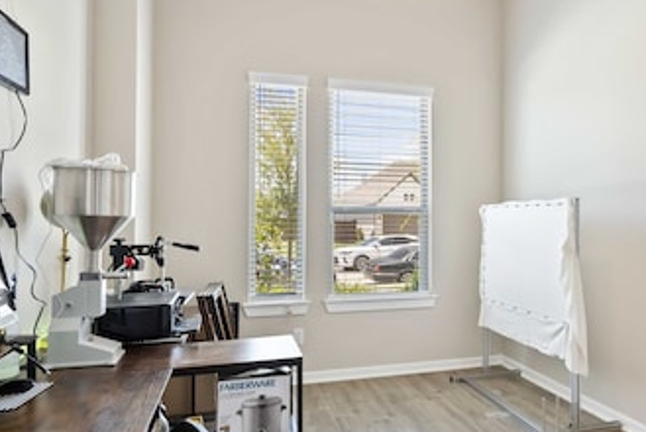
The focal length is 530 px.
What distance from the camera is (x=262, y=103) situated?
4164 millimetres

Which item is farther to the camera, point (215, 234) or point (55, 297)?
point (215, 234)

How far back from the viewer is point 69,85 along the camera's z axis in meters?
2.89

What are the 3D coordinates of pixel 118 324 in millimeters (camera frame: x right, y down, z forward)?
(-743, 419, 2149)

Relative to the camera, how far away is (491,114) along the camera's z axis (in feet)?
14.6

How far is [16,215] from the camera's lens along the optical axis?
2173mm

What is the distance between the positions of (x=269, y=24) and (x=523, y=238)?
2.47 meters

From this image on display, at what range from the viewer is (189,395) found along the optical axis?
9.45ft

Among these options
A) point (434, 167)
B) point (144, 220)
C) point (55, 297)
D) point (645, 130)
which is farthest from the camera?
point (434, 167)

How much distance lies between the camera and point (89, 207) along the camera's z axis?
6.52 ft

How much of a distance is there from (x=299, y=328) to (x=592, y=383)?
7.01 ft

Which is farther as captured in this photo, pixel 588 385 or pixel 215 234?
pixel 215 234

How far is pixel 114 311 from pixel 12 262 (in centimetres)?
38

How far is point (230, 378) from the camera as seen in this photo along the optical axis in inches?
81.7

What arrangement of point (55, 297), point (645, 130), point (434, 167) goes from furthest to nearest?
point (434, 167) → point (645, 130) → point (55, 297)

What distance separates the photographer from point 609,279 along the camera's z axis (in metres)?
3.07

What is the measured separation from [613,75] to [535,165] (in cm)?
97

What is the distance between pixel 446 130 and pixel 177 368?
3187mm

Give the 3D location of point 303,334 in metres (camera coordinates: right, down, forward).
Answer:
(-0.11, 0.92, 4.10)

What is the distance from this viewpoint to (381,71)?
4.29m

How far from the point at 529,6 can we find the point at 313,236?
99.1 inches

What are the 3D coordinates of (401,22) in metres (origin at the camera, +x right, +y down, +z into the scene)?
(0.68, -1.56, 4.33)

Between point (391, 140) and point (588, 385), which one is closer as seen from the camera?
point (588, 385)
